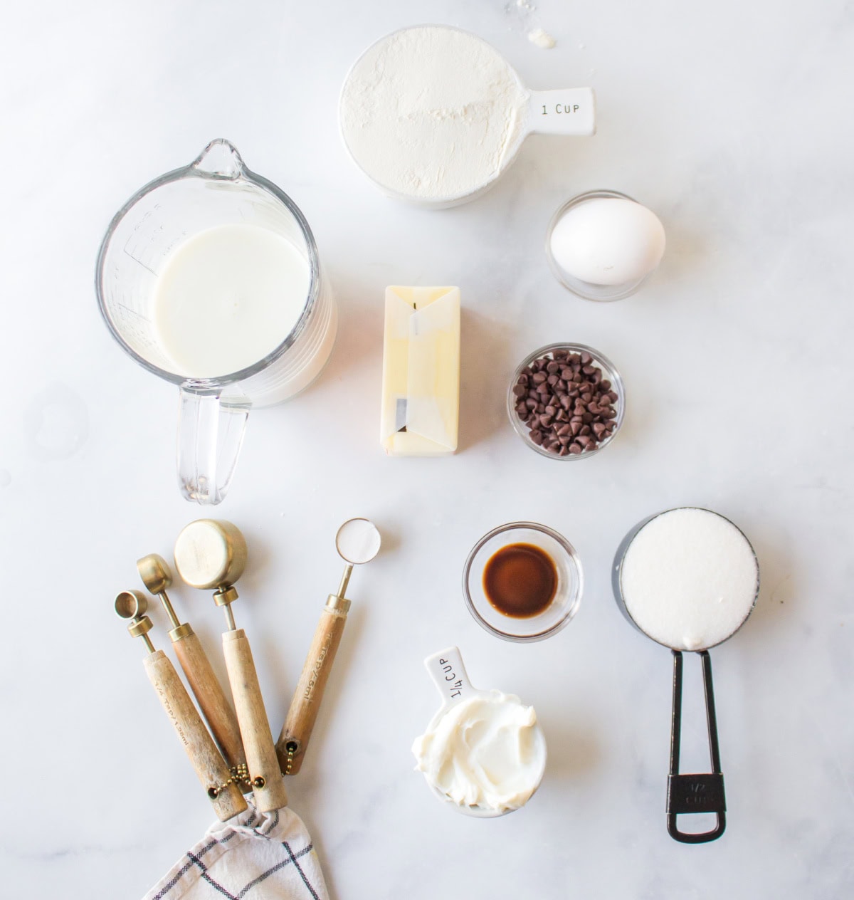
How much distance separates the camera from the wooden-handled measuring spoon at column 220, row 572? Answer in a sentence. The camera is separated from the wooden-handled measuring spoon at column 220, row 572 by 0.483 m.
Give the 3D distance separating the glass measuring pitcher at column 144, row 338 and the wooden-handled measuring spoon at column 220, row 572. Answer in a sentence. The glass measuring pitcher at column 144, row 338 and the wooden-handled measuring spoon at column 220, row 572 are 0.119 m apart.
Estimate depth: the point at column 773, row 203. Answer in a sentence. As far as I can tell, the point at column 773, row 203 is 0.510 m from the camera.
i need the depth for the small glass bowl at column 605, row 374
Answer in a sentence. Seen from the camera, the small glass bowl at column 605, row 374 lies at a depth of 0.498 m.
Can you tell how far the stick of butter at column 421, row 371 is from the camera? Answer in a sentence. In camera coordinates, the stick of butter at column 421, row 371 has a depth of 0.472 m.
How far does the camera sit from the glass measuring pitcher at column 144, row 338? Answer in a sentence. The z-distance from the camera to the glass measuring pitcher at column 144, row 338 is 0.449 m.
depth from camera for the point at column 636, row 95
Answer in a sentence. In camera coordinates, the point at column 636, row 95 has a depth of 0.508 m.
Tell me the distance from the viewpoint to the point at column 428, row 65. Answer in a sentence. The distance from the camera to the point at column 428, row 65 is 0.475 m.
